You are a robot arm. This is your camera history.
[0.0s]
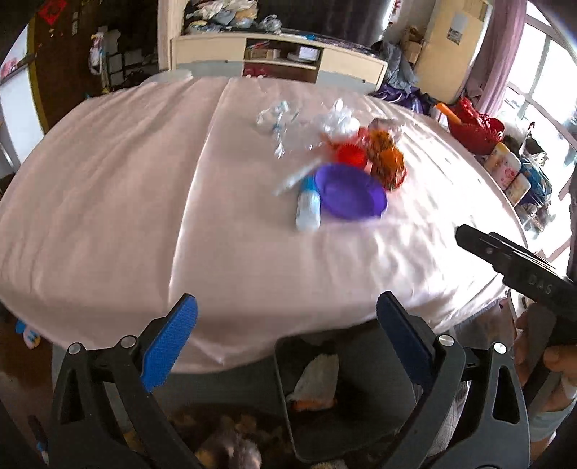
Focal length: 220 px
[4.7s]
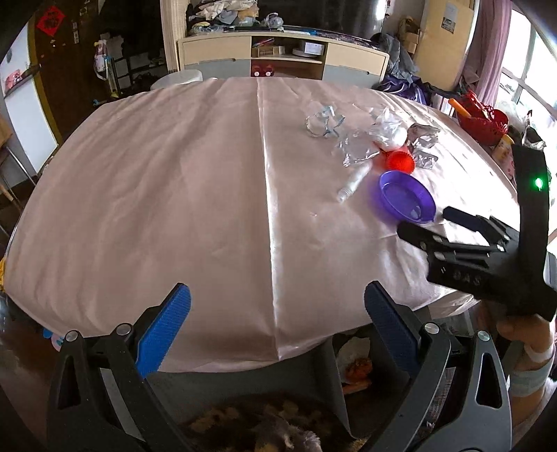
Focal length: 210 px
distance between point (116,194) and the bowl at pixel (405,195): 32.5 centimeters
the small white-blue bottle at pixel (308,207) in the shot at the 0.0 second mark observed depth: 17.6 centimeters
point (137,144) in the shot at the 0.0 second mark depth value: 21.7 centimeters
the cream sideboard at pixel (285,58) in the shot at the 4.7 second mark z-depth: 116.5 centimeters
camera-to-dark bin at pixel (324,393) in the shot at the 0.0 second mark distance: 37.9 centimeters
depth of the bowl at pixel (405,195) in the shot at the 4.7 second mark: 21.5 centimeters
